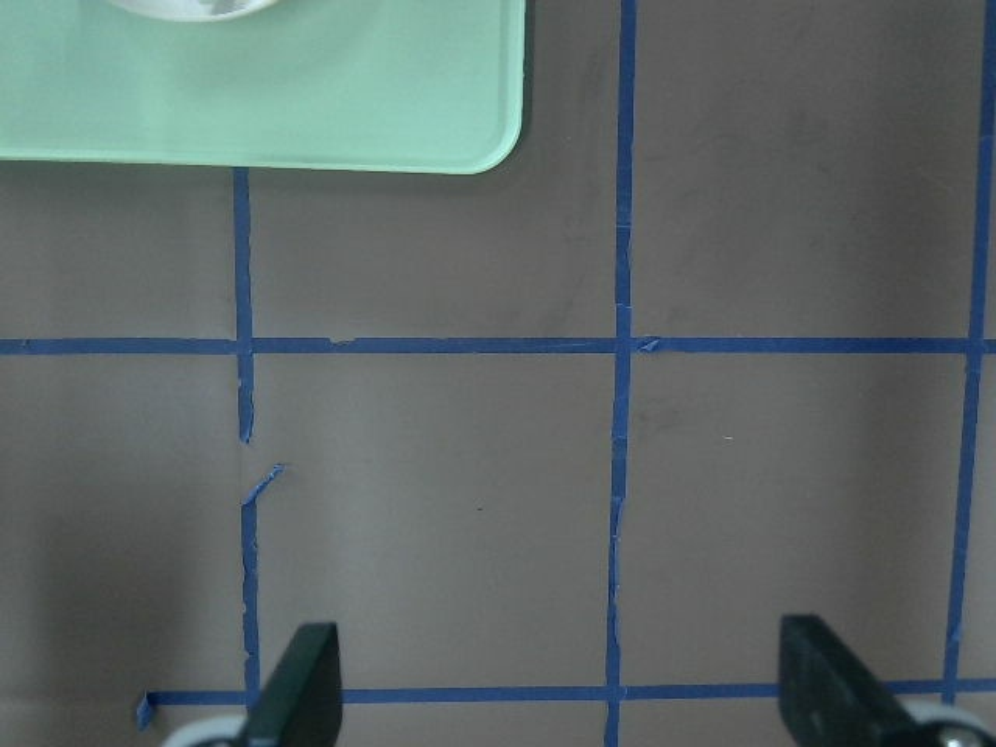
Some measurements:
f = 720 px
**Fingertips to the tray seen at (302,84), what's the distance?**
About 39.7 cm

